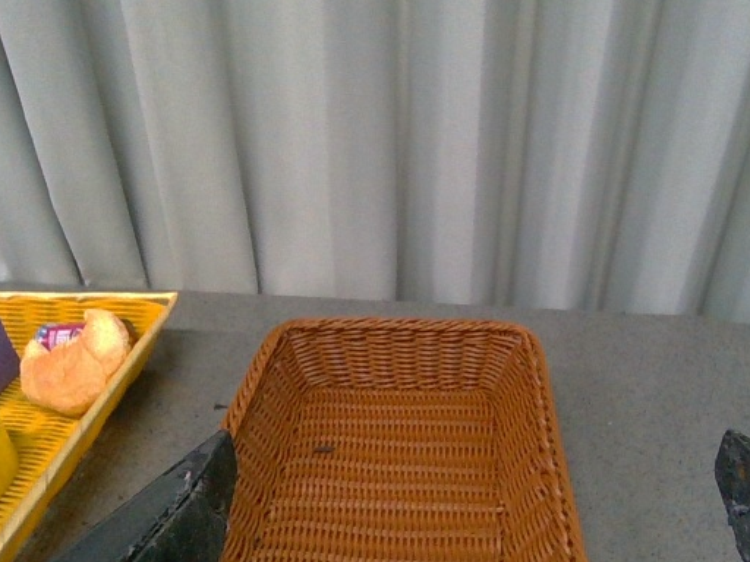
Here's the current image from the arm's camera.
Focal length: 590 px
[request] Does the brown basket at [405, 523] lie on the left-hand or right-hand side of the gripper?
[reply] Confirmed: left.
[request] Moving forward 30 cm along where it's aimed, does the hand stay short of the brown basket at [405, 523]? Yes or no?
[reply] No
